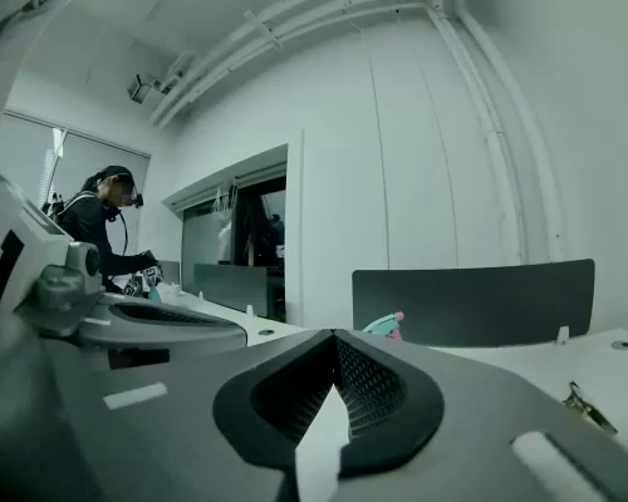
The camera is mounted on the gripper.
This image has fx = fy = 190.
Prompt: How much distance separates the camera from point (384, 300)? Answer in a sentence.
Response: The scene depth at point (384, 300) is 57.0 cm.

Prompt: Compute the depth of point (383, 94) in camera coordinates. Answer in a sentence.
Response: From the viewpoint of this photo, point (383, 94) is 79.7 cm away.

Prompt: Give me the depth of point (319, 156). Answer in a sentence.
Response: Seen from the camera, point (319, 156) lies at a depth of 97.9 cm.

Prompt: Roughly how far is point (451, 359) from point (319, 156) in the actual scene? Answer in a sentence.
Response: The 3D distance between point (451, 359) and point (319, 156) comes to 108.4 cm.

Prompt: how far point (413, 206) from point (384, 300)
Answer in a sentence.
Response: Point (384, 300) lies at a distance from point (413, 206) of about 45.1 cm.

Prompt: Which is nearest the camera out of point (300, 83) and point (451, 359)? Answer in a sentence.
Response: When point (300, 83) and point (451, 359) are compared by distance to the camera, the closer is point (451, 359).

